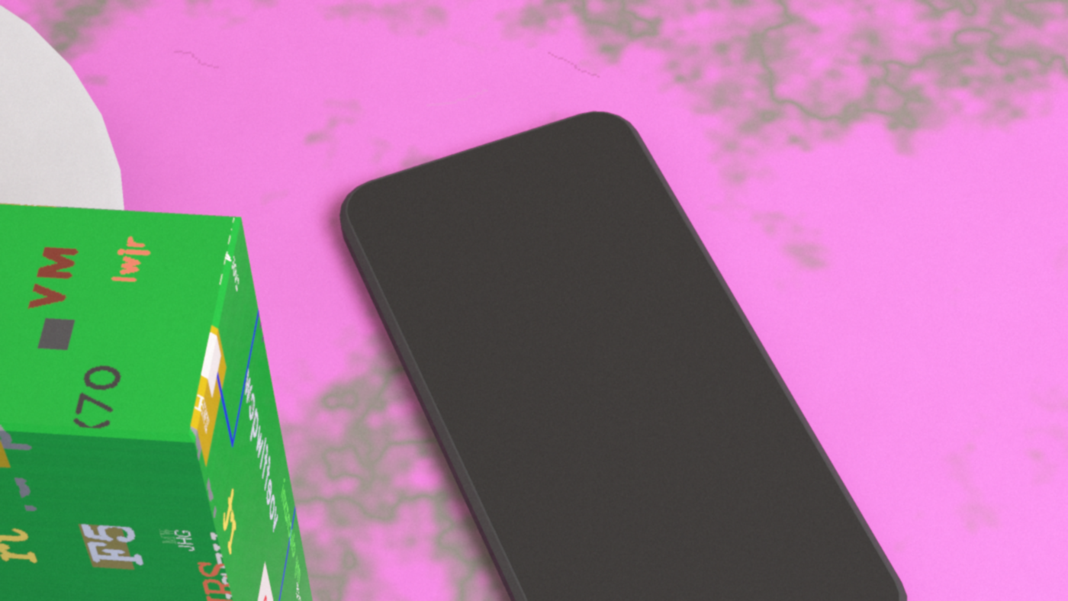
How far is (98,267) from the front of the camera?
1.054 ft

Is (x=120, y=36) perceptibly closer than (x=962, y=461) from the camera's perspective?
No

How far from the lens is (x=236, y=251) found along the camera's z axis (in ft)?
1.07

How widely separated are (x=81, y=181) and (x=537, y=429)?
0.410 ft

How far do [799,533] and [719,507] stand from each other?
0.02 meters

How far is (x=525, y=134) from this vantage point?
1.793ft

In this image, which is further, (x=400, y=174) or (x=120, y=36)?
(x=120, y=36)

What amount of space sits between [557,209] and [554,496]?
0.08m

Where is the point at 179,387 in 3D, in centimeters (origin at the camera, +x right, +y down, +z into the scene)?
(-4.8, 1.2, 30.9)

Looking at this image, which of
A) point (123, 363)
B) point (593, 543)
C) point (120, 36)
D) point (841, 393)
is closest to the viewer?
point (123, 363)

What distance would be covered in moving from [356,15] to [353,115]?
3.4 cm

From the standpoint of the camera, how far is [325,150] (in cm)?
55.5

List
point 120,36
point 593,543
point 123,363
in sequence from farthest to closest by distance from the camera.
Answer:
point 120,36 → point 593,543 → point 123,363

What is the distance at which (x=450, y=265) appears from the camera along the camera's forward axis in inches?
20.58

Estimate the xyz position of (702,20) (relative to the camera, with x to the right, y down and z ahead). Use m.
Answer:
(0.043, -0.072, 0.580)

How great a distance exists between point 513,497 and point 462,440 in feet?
0.06

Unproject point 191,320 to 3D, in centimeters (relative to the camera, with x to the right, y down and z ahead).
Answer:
(-4.8, 0.3, 31.5)

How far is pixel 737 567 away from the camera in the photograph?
1.553 feet

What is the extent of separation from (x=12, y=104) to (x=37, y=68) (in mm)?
11

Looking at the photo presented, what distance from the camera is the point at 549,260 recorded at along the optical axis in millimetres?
523

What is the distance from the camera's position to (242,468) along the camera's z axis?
340mm

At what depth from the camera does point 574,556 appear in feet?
1.56
